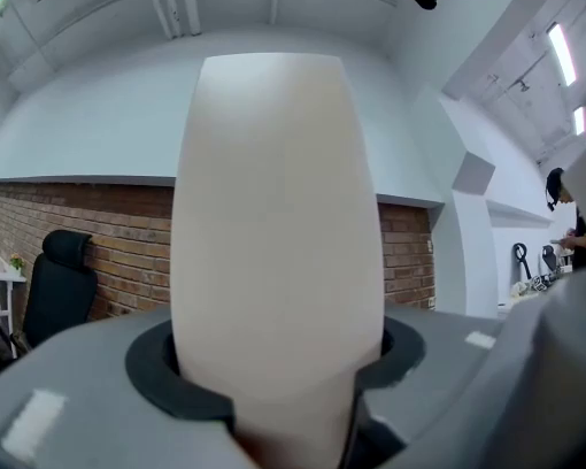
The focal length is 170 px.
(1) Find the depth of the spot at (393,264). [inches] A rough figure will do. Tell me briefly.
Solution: Depth: 31 inches.
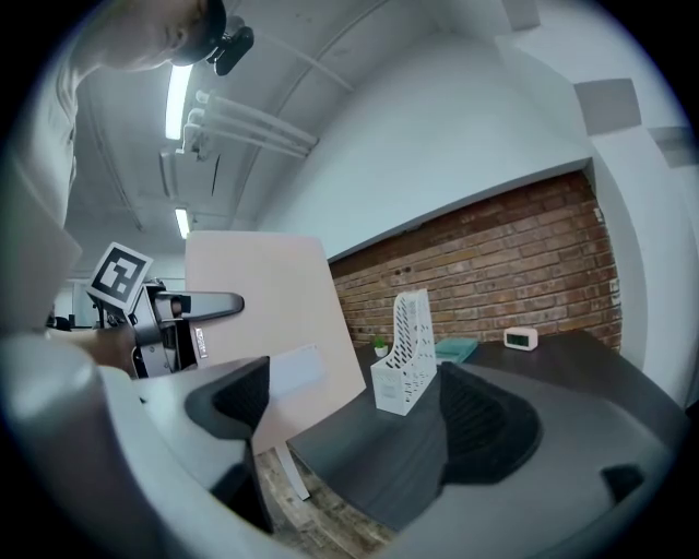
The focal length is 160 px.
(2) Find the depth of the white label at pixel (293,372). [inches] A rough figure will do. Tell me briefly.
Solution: Depth: 8 inches.
